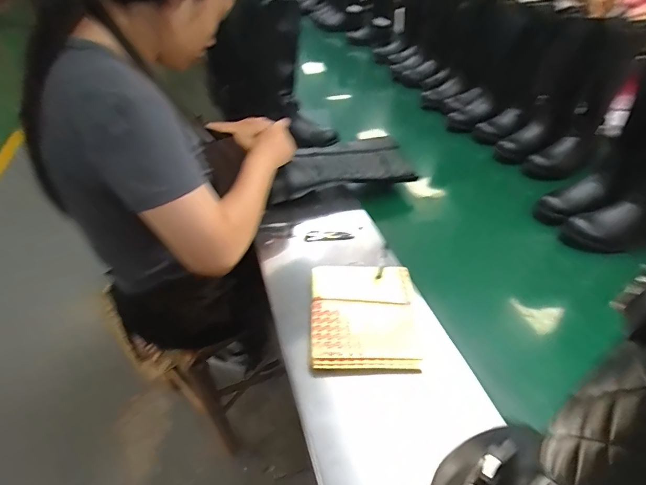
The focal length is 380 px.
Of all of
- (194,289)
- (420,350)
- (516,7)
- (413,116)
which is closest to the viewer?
(420,350)

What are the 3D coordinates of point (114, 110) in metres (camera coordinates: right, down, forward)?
(-0.272, -0.172, 0.501)

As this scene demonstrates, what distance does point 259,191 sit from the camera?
70.3 cm

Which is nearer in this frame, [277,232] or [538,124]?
[277,232]

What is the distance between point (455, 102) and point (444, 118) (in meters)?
0.062

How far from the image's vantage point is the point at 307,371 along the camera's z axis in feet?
1.739

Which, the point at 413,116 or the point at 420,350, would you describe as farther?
the point at 413,116

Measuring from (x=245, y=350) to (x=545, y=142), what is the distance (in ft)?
3.305

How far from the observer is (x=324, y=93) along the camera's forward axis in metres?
2.721

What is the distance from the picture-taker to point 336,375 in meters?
0.541

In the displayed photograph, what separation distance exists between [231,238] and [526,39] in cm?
110.6

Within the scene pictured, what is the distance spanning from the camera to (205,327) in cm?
81.1

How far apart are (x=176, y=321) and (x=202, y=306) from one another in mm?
67

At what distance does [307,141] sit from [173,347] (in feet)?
1.885

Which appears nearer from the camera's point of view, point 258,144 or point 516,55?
point 258,144

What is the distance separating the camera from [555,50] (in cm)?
107.8

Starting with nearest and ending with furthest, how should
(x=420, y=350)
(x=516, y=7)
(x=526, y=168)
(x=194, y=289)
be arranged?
1. (x=420, y=350)
2. (x=194, y=289)
3. (x=526, y=168)
4. (x=516, y=7)

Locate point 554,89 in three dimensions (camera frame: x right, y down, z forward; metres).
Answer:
(0.640, -0.422, 1.063)

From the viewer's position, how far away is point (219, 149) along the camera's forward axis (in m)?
0.677

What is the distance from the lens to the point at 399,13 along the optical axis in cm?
201.0

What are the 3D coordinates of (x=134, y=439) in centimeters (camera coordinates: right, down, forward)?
(-61.0, 63.6, 124.5)

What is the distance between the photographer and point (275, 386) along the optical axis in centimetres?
122.1

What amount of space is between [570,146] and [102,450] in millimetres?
1656
